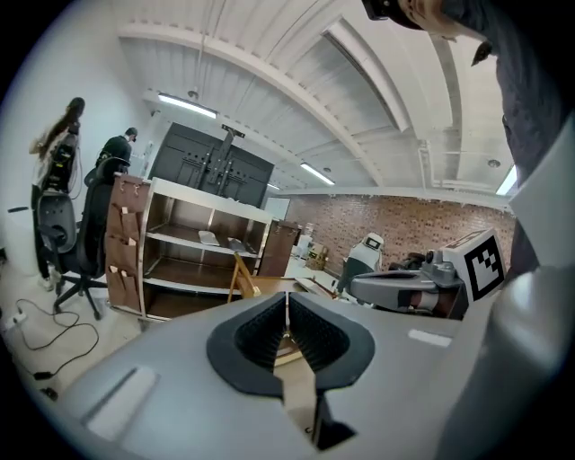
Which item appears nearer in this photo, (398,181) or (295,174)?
(398,181)

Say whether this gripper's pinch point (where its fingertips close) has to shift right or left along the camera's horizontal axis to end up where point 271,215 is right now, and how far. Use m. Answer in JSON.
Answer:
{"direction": "left", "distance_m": 0.119}

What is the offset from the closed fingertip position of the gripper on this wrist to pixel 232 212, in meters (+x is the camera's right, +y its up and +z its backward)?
(-0.344, 0.151, -0.669)

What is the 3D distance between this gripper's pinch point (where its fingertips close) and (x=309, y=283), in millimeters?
908

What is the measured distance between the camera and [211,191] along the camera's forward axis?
1181 millimetres

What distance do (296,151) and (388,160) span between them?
2.247 m

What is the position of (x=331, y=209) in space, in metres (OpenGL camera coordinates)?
(1.420, 0.629, -4.353)

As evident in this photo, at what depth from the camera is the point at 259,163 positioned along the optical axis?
4.689ft

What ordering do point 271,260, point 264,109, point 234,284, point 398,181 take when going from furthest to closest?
1. point 398,181
2. point 264,109
3. point 271,260
4. point 234,284

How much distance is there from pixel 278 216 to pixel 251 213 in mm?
2883

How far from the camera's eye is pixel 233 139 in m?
1.156

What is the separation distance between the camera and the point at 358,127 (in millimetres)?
1820

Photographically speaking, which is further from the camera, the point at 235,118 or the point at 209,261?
the point at 235,118

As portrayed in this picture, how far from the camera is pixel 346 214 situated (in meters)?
3.864

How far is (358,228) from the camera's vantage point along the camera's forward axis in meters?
3.428

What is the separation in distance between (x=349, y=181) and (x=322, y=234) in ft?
6.278

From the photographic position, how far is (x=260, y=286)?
76.4 centimetres

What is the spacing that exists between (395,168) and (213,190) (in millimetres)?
3458

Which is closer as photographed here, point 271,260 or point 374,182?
point 271,260

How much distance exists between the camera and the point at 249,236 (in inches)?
48.46

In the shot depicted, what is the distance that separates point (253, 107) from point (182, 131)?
1730 millimetres

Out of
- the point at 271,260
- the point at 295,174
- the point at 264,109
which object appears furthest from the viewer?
the point at 295,174

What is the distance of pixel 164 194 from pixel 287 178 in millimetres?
5142

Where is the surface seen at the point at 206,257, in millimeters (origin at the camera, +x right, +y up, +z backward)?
(-747, -262, -1115)

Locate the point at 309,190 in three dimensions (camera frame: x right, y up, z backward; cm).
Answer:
(87.7, 155.9, -542.7)

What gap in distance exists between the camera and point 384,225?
9.602 ft

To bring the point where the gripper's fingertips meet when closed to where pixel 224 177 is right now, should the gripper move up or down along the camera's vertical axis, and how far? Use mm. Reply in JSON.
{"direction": "up", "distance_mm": 531}
